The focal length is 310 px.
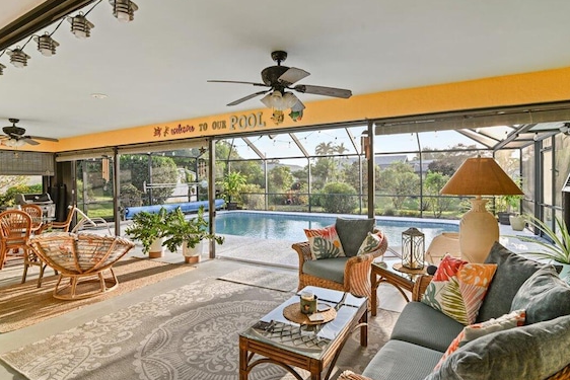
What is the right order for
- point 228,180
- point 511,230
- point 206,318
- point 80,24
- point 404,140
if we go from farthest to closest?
point 228,180, point 404,140, point 511,230, point 206,318, point 80,24

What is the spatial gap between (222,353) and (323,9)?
2602mm

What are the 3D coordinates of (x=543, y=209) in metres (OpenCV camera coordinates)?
(5.52, 0.42, 6.52)

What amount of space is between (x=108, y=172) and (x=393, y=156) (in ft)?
26.6

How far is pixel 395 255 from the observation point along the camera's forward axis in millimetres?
5022

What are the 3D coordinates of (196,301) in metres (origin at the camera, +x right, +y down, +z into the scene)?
(-0.99, 1.24, 3.42)

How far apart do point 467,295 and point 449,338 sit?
0.34m

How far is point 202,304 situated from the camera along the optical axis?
3337mm

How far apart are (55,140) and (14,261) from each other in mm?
3659

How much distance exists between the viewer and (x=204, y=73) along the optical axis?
10.8ft

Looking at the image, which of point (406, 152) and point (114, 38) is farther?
point (406, 152)

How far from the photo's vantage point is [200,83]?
3.64 metres

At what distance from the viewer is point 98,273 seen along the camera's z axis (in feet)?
12.1

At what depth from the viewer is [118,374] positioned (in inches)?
83.5

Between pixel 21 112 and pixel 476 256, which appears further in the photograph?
pixel 21 112

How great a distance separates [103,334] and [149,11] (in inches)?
103

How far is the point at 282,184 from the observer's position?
38.2 feet

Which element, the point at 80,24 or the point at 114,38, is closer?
the point at 80,24

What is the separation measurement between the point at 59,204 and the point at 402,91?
913cm

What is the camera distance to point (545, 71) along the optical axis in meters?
3.18

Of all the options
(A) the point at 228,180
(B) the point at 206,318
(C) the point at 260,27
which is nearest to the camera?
(C) the point at 260,27

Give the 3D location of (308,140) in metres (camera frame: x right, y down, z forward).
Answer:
(0.78, -1.61, 10.05)

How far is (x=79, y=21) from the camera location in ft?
5.63
